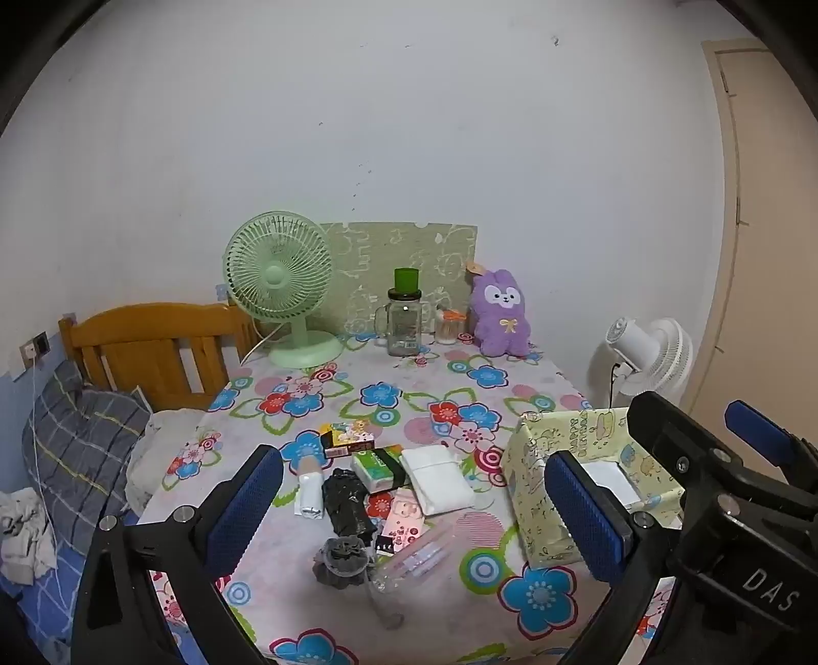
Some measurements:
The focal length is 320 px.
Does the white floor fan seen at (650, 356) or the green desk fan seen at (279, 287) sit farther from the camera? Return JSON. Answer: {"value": "white floor fan"}
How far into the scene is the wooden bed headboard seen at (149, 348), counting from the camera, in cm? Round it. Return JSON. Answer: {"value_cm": 72}
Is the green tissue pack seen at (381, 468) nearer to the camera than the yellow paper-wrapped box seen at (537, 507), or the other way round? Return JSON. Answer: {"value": "yellow paper-wrapped box"}
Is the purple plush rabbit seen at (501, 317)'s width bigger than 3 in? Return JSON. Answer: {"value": true}
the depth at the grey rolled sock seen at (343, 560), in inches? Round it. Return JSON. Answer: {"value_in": 9}
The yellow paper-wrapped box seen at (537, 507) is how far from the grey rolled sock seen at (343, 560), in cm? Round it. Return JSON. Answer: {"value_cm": 18}
